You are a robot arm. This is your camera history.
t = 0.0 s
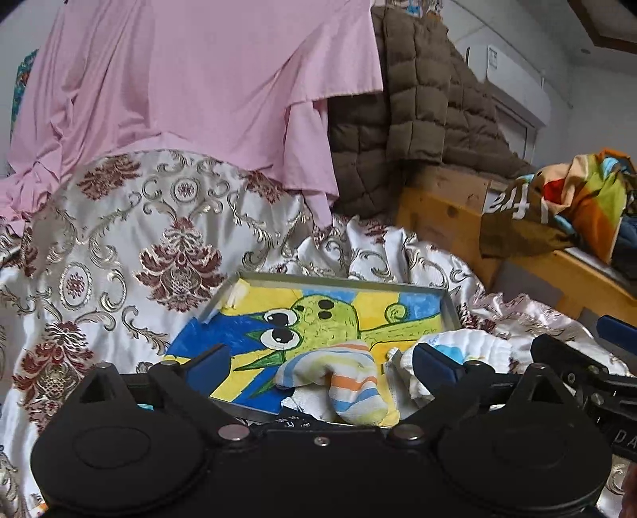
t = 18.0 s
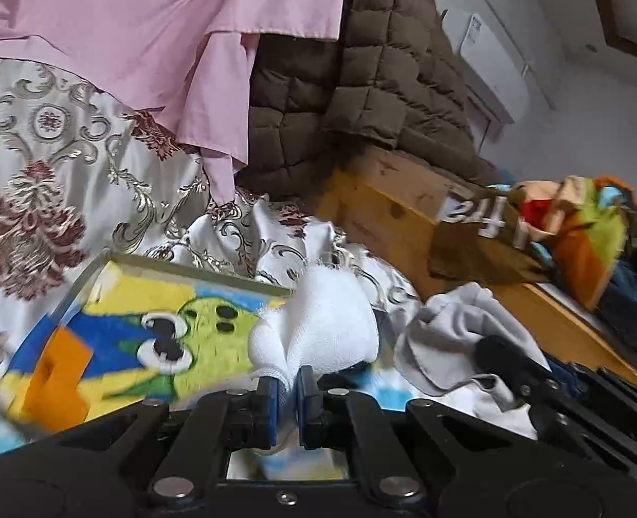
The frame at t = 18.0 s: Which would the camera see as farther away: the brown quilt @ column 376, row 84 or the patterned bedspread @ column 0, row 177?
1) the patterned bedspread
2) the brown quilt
2)
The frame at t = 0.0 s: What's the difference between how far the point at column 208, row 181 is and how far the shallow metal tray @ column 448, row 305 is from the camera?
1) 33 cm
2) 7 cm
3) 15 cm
3)
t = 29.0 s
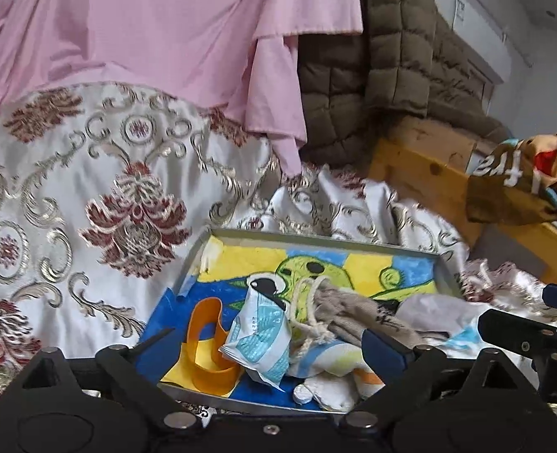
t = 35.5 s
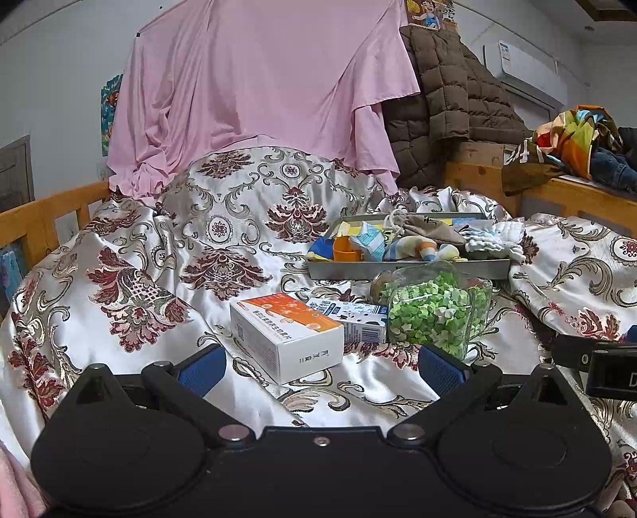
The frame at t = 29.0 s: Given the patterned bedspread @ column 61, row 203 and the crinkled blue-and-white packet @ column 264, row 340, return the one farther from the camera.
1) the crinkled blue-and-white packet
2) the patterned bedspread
2)
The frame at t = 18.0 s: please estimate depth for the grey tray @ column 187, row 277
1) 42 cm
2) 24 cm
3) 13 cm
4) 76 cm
1)
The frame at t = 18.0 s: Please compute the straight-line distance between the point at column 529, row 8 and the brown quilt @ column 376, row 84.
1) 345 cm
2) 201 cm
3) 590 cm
2)
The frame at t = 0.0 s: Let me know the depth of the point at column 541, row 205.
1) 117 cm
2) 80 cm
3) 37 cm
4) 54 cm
3)
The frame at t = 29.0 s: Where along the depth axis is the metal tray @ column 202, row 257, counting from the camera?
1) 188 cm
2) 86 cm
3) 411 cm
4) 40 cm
4)
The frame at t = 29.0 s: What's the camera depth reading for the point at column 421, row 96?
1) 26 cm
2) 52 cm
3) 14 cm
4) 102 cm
2)
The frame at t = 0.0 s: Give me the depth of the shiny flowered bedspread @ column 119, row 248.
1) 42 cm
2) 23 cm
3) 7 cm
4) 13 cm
1)
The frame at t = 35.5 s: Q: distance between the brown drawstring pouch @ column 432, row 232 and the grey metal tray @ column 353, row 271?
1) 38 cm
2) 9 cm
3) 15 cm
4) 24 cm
3)
